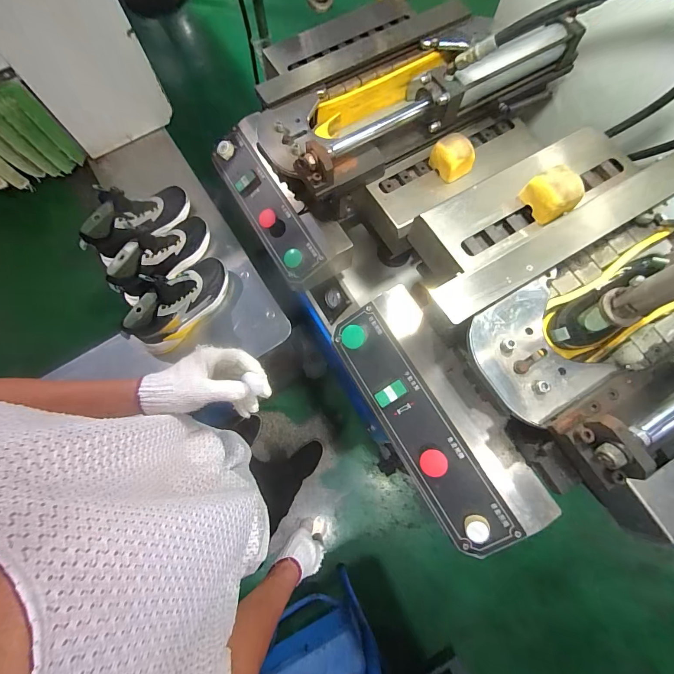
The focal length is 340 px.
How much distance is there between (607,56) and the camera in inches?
25.80

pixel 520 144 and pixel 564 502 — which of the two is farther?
pixel 564 502

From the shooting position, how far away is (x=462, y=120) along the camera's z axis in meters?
0.654

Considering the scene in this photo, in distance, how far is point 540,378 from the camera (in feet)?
1.458

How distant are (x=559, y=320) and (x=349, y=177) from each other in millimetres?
407

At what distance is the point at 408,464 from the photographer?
54.8 cm

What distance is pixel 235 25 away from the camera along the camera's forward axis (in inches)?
71.87

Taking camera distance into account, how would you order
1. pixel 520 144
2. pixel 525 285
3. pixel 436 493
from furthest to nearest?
pixel 520 144 → pixel 436 493 → pixel 525 285

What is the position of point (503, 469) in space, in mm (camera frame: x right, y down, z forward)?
(249, 197, 515)

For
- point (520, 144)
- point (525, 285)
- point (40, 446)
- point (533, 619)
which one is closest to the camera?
point (40, 446)

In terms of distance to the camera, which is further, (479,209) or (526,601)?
(526,601)

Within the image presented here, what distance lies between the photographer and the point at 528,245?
49.3 centimetres

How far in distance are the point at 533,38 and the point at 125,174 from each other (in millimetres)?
992

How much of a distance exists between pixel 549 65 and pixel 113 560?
0.942m

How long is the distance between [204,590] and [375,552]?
3.776 ft

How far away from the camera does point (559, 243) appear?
19.12 inches

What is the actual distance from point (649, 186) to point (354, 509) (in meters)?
1.254

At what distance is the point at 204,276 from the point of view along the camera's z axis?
80.8 cm

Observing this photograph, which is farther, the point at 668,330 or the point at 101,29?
the point at 101,29

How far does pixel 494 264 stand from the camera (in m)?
0.484

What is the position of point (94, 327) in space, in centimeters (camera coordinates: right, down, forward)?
(-58.5, -2.3, 82.9)

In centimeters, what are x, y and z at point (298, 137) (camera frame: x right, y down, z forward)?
(-7.3, -37.9, 65.3)

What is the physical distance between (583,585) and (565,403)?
122.4 centimetres
